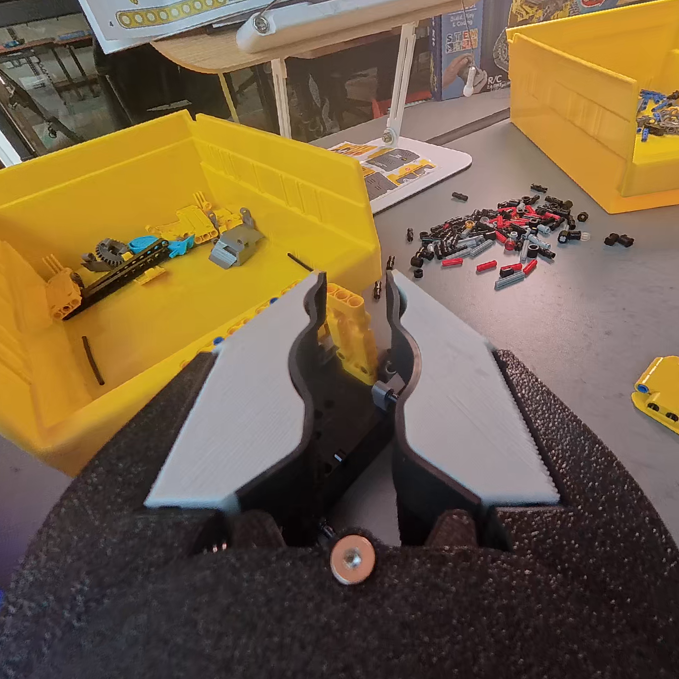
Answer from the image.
depth of the surface at (431, 363) (inches) ... 4
point-to-point distance the surface at (144, 204)–the surface at (654, 236) (inches) ... 18
depth of the surface at (654, 236) (inches) ... 11
more distant: the surface at (24, 20) or the surface at (193, 515) ... surface at (24, 20)
spatial distance the surface at (193, 515) to the surface at (24, 20) (inches) ... 68
nearest pick (the surface at (214, 547), the surface at (144, 204)) ... surface at (214, 547)
the surface at (140, 194) observed depth (inches) ... 16
